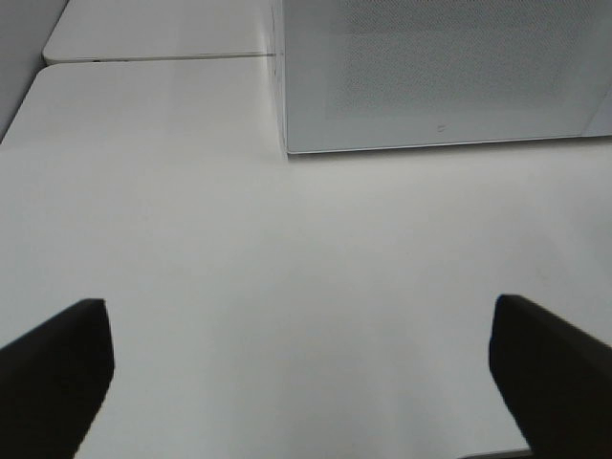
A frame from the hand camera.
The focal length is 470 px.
Query: Compute the x-y correction (gripper frame, no approach) needed to point the gripper at the microwave at (x=375, y=74).
Result: right: 0.070 m; up: 0.034 m
Query: Tell me how much farther the gripper must advance to line up with the microwave at (x=375, y=74).
Result: about 0.343 m
